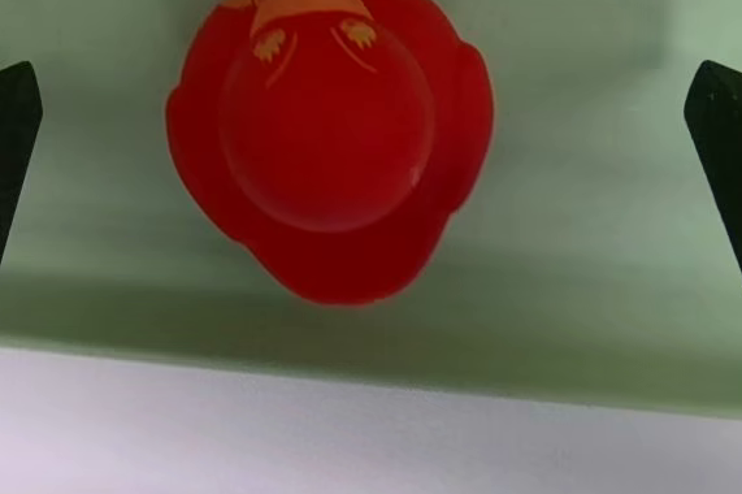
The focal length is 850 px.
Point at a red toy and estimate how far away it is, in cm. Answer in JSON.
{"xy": [329, 109], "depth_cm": 9.4}
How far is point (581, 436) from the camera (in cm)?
16.5
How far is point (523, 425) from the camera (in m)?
0.164
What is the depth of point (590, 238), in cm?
14.5
